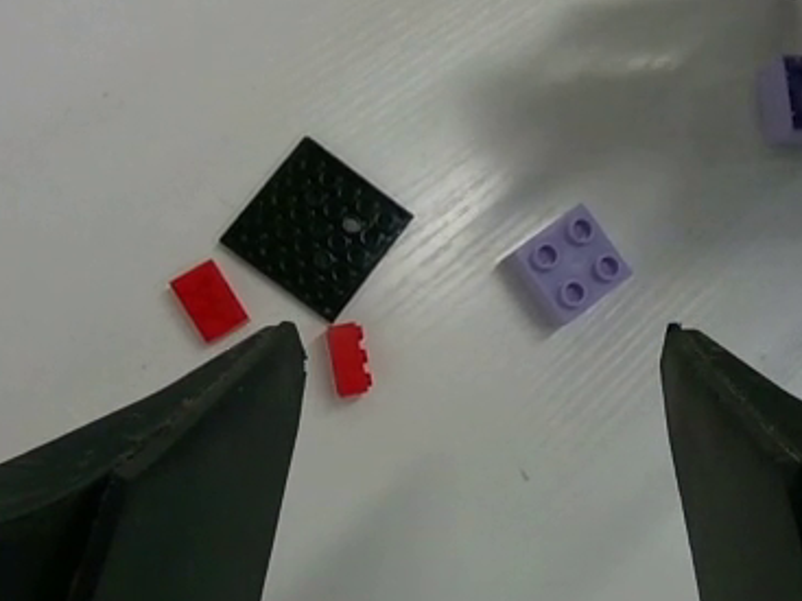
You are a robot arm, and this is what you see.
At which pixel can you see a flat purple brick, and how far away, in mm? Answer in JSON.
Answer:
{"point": [573, 265], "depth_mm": 298}
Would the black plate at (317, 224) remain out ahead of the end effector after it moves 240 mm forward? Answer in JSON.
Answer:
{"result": false}
